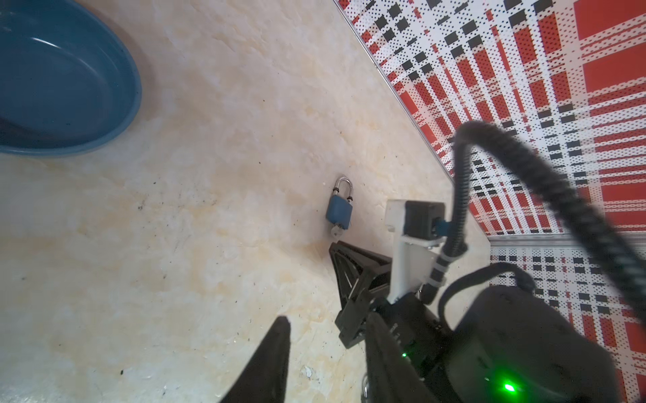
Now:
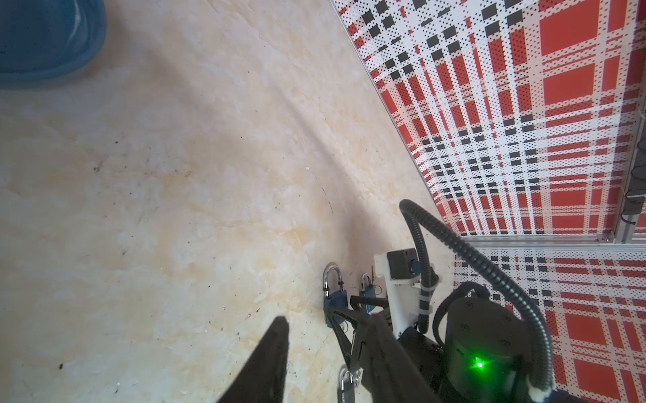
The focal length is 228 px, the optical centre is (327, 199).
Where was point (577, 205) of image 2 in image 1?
[636, 199]
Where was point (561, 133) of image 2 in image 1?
[610, 122]
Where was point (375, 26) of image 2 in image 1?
[390, 30]
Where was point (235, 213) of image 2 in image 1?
[256, 234]
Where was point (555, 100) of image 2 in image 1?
[599, 86]
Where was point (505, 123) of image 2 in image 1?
[540, 115]
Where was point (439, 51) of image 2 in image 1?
[459, 48]
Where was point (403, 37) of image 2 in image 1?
[420, 38]
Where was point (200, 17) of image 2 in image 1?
[219, 58]
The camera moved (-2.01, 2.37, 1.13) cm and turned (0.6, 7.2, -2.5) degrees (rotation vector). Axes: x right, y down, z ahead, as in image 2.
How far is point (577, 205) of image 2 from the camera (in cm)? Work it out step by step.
In image 1: (636, 199)
Lens distortion: small
With the camera's turn undone = (636, 199) rotated by (-0.6, -7.2, 2.5) degrees = (566, 212)
Shift in x = 566 − 577 = -11 px
Pixels from centre = 566 − 327 = 239 px
Depth = (focal length × move right − pixels from centre × move ahead) / shift = (228 × (-2.01) − 239 × 1.13) / (-11) = (-458.28 − 270.07) / (-11) = -728.35 / (-11) = 66.2 cm
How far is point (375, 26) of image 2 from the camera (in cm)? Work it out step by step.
In image 1: (390, 30)
Lens distortion: small, but non-square pixels can throw off triangulation
Depth by eye ≈ 50.8 cm
